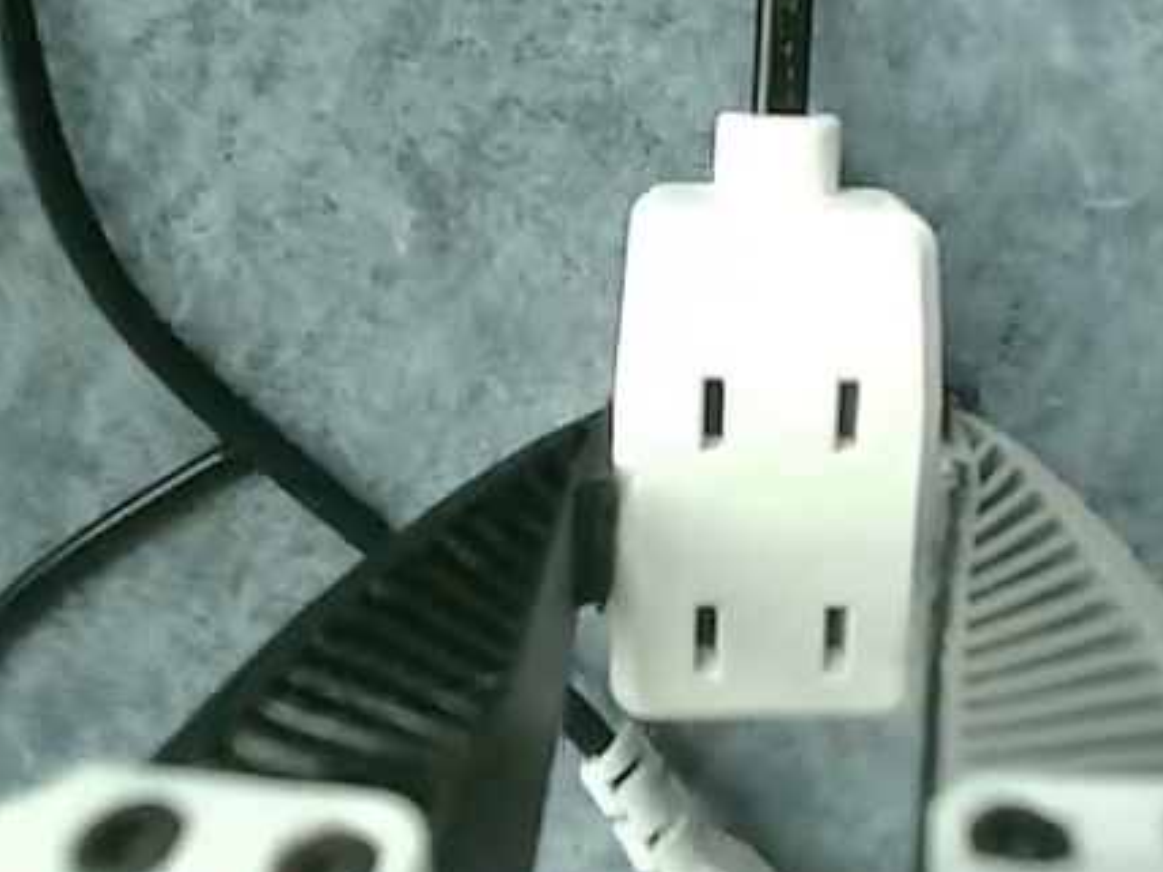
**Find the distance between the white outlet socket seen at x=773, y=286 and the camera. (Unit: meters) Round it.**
0.11 m.

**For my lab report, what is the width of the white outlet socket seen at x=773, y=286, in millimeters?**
30 mm.

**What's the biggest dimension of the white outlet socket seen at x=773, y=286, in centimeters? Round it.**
6 cm.

